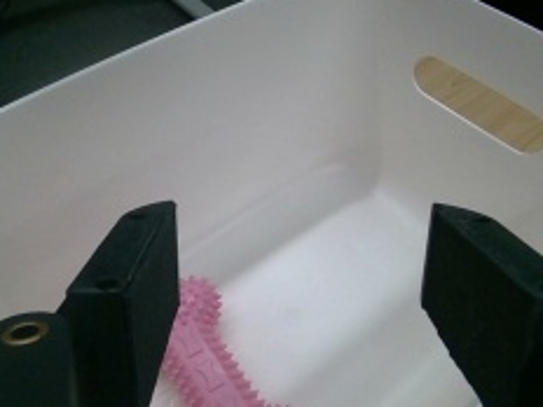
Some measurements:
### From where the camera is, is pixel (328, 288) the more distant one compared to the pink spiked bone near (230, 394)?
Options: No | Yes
Yes

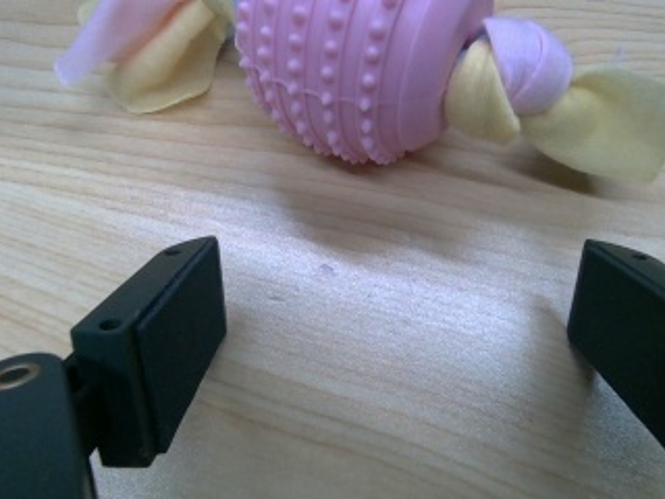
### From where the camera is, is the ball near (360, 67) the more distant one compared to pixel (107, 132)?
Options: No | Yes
No

